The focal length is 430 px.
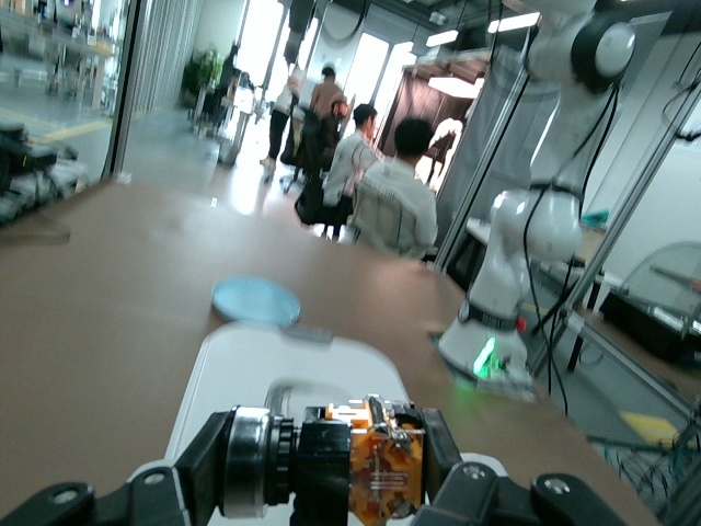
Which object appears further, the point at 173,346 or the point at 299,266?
the point at 299,266

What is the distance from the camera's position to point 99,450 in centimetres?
47.5

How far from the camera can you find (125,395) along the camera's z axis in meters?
0.561

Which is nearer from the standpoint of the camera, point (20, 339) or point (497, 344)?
point (20, 339)

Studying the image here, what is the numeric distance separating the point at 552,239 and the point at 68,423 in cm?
80.8

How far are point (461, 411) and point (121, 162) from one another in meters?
1.230

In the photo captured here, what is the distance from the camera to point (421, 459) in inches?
5.16

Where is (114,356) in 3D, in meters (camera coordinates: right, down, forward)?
(-0.351, 0.130, 0.617)

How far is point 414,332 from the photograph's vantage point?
1.056 metres

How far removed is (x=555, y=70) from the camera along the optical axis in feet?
2.493

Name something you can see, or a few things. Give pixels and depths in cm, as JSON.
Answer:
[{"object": "switch", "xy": [370, 469], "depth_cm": 12.9}]

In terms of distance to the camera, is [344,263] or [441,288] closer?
[344,263]

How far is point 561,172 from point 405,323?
0.504 meters

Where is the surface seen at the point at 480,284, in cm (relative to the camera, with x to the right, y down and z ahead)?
(26.7, 3.5, 89.7)

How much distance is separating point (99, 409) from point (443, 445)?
1.777ft

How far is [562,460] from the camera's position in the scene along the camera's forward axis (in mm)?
761

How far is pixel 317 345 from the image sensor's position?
80.6 cm

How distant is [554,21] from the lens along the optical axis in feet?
2.432
